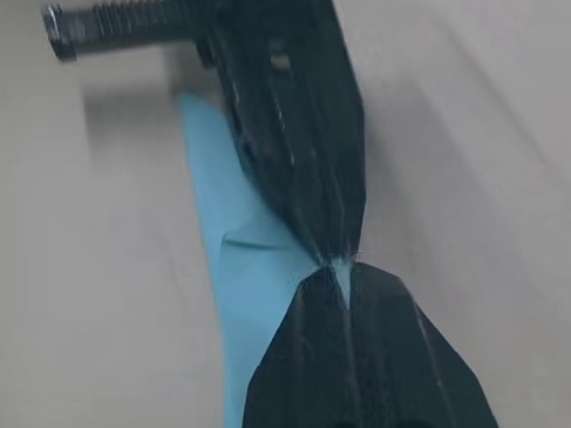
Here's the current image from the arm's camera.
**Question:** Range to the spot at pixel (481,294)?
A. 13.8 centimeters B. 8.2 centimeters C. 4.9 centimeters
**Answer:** A

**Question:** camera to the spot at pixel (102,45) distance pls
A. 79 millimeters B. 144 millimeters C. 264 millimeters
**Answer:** B

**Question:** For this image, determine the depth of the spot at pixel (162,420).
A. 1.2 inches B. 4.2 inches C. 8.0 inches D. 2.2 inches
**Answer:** B

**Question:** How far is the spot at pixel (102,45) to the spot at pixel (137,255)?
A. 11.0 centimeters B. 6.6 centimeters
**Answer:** B

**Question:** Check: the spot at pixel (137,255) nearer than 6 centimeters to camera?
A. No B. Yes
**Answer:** A

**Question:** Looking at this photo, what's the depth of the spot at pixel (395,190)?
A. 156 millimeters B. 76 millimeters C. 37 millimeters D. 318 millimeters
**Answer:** A

